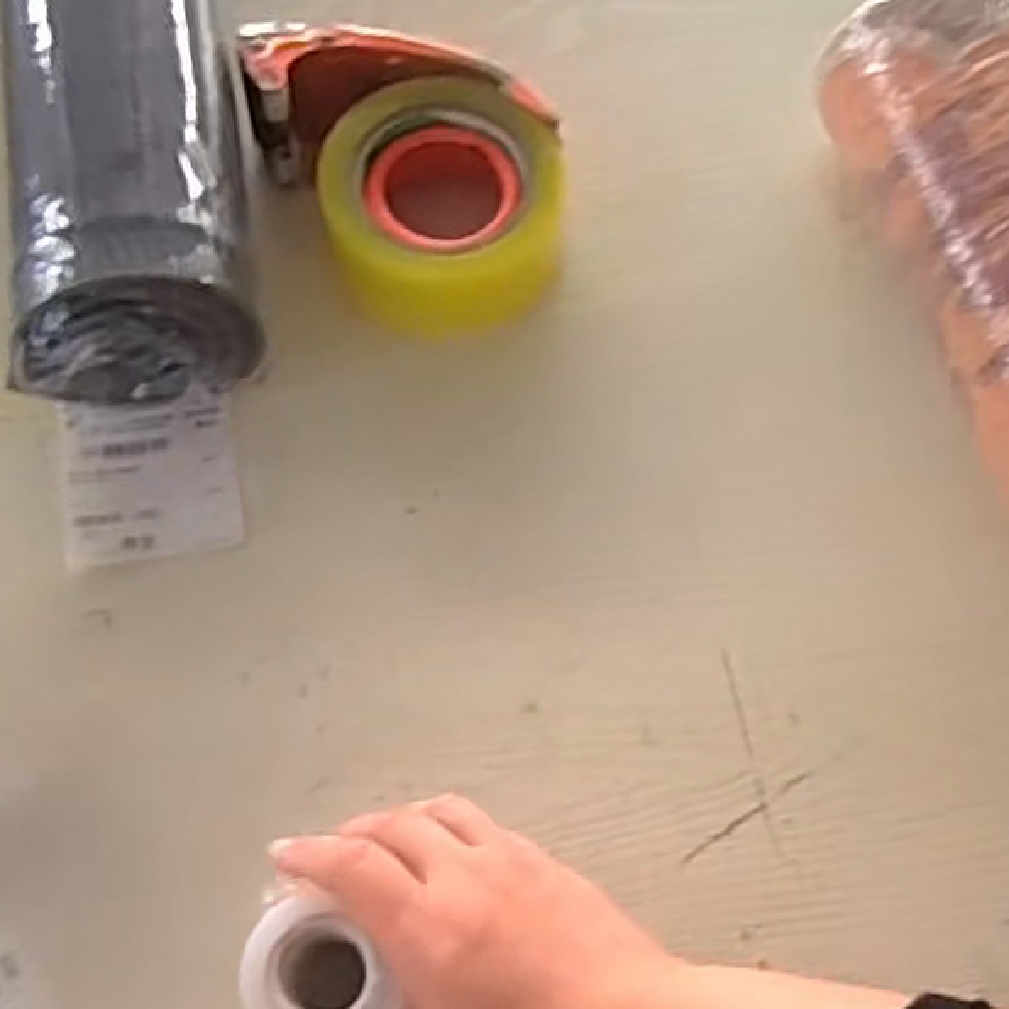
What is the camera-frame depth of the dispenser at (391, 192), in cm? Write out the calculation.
Opposite edges: (255, 137), (563, 139)
Real span across the view: about 14.5 cm
Span in pixels = sqrt((563 - 255)^2 + (139 - 137)^2) = 308 px
Focal length: about 1220 px
Depth = focal length * real span / span in pixels = 1220 * 14.5 / 308 = 57.4 cm
